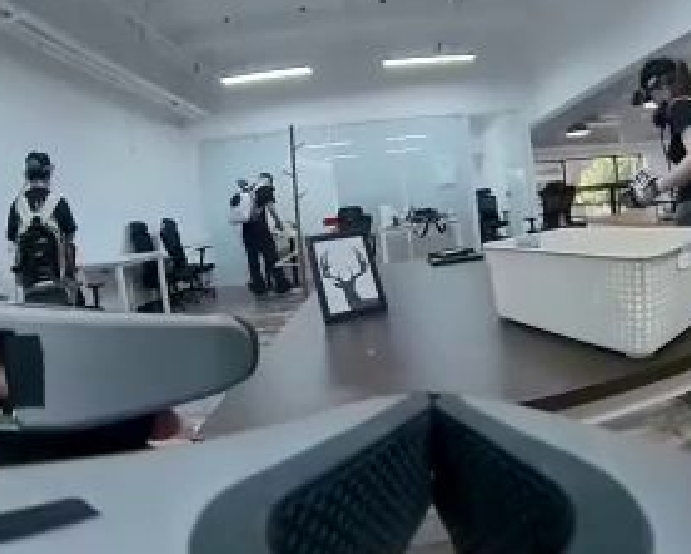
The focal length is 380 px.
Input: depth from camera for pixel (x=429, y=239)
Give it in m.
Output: 4.60 metres
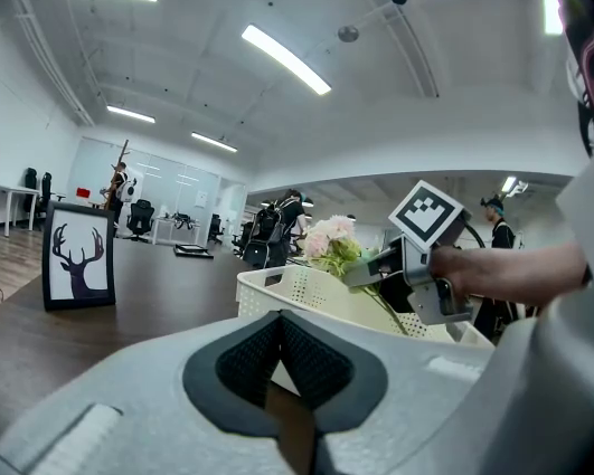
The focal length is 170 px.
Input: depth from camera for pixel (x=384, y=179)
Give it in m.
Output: 2.50 metres
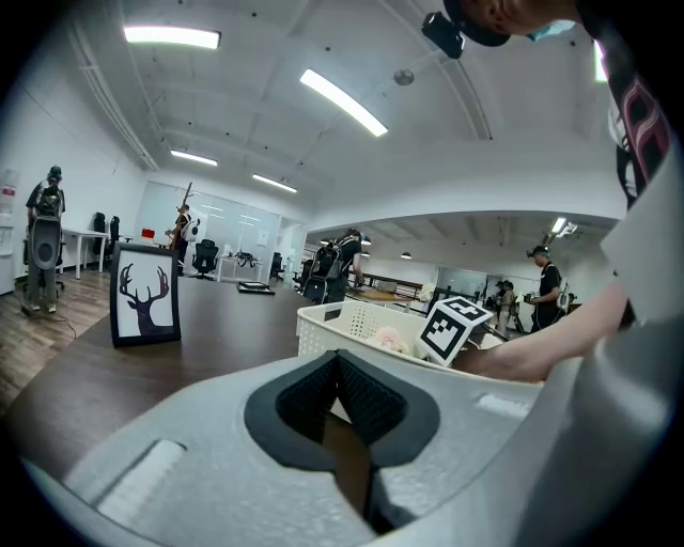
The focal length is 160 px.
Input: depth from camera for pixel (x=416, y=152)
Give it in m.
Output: 2.48 metres
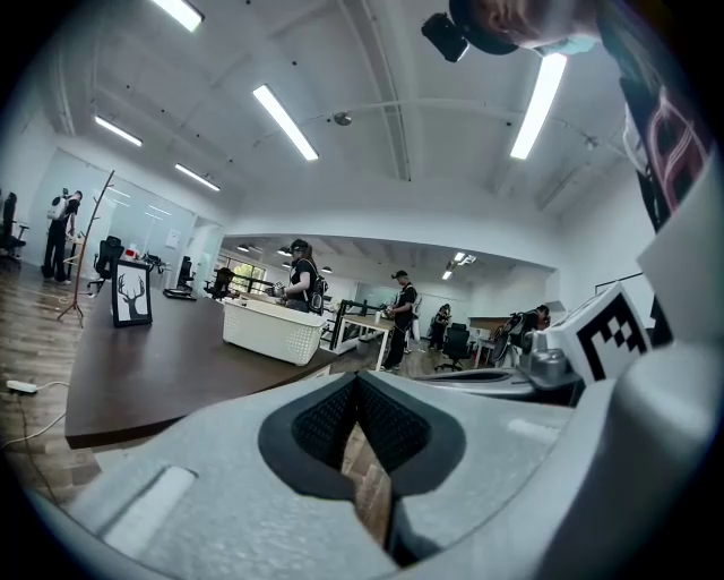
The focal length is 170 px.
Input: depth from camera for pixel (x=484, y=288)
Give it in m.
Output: 4.32 metres
